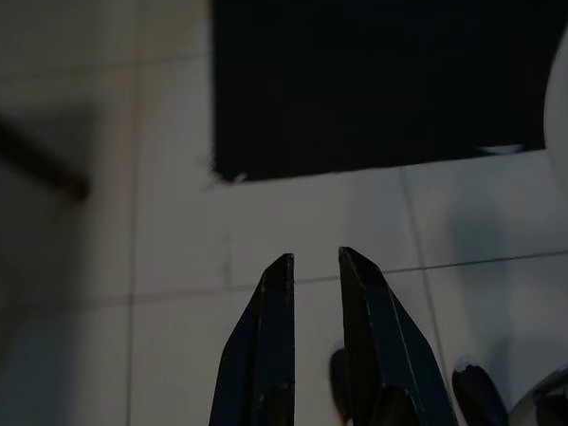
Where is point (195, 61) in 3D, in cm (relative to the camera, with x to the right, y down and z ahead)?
(-19.8, -34.0, 87.1)

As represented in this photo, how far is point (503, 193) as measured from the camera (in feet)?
2.487

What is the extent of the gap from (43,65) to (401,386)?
42.27 inches

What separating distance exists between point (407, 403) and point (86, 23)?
1101 millimetres

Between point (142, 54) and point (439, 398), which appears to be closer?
point (439, 398)

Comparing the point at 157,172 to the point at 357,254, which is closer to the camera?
the point at 357,254

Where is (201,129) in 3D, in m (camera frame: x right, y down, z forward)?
(-0.175, -0.177, 0.823)

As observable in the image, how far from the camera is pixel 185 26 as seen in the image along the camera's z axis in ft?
2.965

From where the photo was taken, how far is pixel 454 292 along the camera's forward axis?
26.76 inches

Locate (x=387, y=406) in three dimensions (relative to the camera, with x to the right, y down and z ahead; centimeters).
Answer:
(1.9, 3.5, 6.9)

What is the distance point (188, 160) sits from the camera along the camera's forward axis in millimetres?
804

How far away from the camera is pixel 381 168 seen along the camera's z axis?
30.91 inches

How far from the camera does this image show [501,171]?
0.774 m

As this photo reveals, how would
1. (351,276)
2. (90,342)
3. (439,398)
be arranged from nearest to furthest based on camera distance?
(439,398), (351,276), (90,342)

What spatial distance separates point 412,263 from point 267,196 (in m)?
0.303

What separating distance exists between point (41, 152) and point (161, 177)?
0.765 ft

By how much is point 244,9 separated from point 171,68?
0.229m

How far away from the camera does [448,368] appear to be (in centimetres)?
63.5

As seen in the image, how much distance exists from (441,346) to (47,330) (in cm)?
74.0

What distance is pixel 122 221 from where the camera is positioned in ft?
2.567

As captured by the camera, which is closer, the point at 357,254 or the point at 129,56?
the point at 357,254

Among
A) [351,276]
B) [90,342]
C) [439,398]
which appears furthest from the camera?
[90,342]

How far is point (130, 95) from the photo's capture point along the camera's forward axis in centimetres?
85.6
